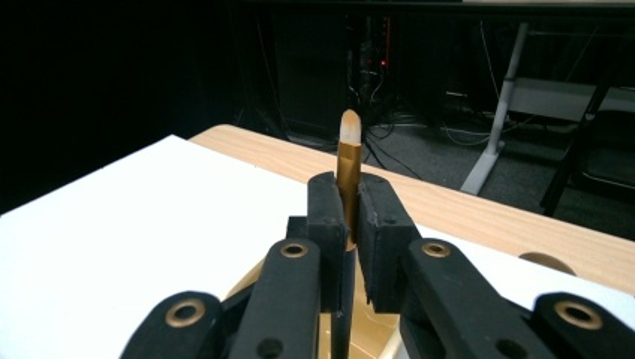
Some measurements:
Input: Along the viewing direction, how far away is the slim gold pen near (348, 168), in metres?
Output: ~0.096m
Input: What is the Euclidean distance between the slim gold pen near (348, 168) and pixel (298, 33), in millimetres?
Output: ~1458mm
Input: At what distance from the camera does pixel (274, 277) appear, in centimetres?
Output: ~6.2cm
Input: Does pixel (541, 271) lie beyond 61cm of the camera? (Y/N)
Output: N
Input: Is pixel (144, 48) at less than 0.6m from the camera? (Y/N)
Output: N
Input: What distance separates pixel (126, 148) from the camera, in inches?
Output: ~49.4in
